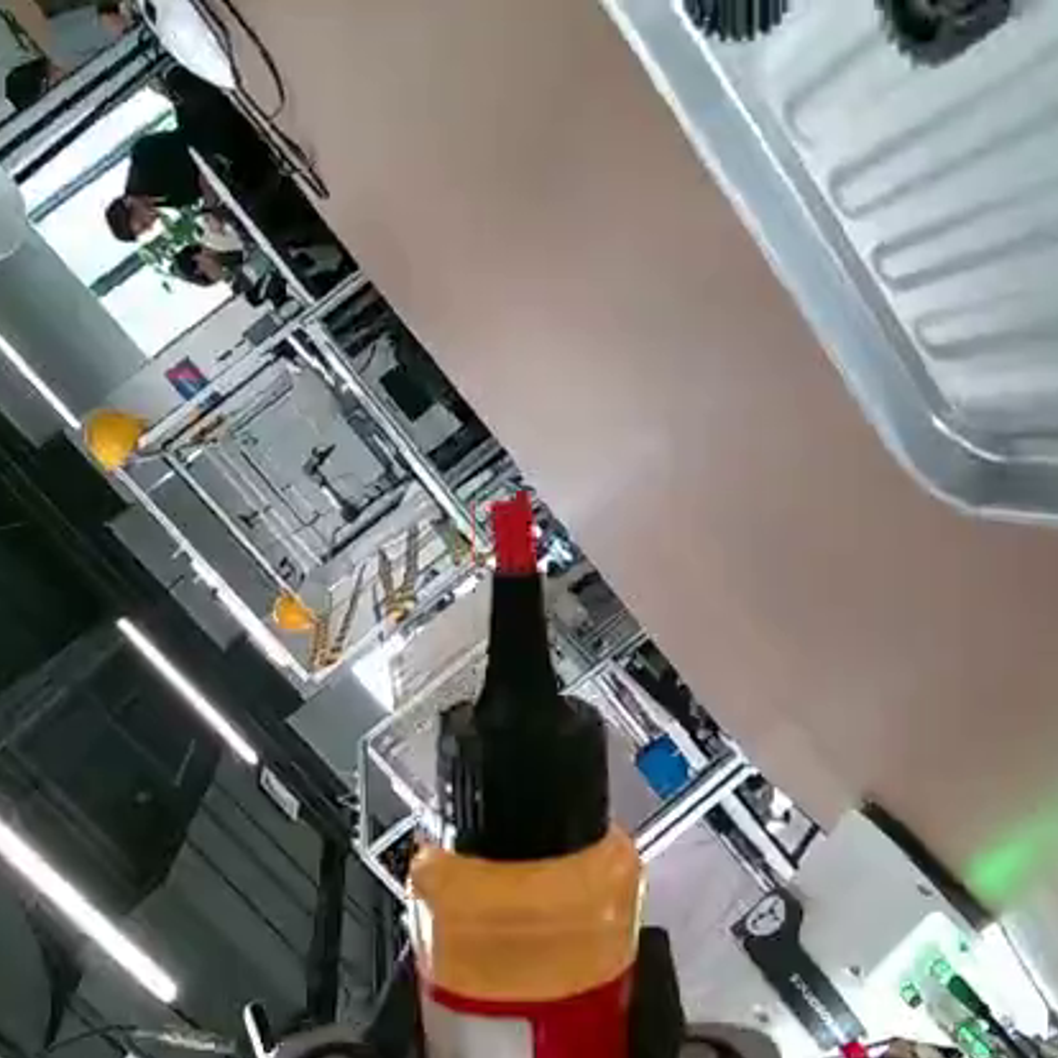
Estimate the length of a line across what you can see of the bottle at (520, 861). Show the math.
Real size ≈ 2.7 cm
Endpoints: (415, 861), (637, 861)
Size in pixels = 637 - 415 = 222 px
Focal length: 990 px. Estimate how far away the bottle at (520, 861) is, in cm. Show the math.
Distance from the camera = focal length * real size / size in pixels = 990 * 2.7 / 222 = 12.0 cm
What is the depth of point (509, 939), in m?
0.114
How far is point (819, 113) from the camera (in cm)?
22.2
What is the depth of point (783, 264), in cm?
26.5
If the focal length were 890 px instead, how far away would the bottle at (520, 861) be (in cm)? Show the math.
Distance from the camera = focal length * real size / size in pixels = 890 * 2.7 / 222 = 10.8 cm
